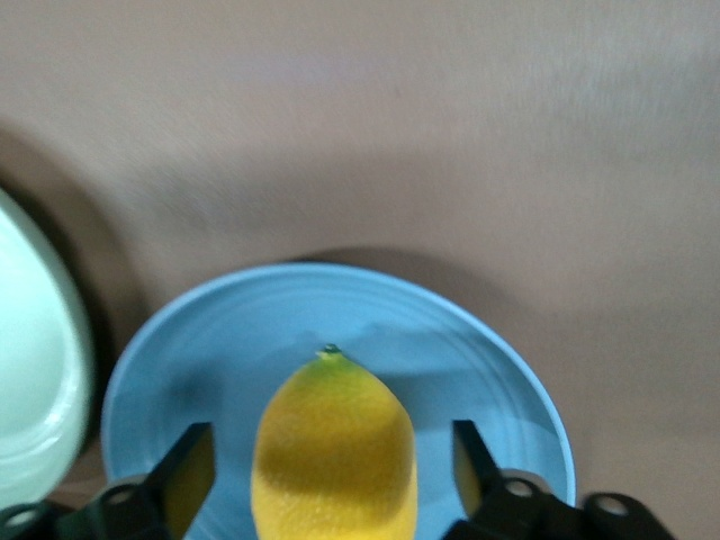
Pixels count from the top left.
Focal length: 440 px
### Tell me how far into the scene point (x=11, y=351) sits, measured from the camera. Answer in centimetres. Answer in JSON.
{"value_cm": 20.4}

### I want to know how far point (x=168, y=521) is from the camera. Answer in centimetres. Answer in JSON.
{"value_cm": 11.2}

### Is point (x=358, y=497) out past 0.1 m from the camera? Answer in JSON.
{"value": true}

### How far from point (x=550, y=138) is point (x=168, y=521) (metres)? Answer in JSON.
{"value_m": 0.170}

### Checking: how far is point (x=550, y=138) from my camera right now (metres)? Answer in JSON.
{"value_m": 0.156}

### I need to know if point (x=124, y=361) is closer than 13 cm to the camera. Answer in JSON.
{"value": false}

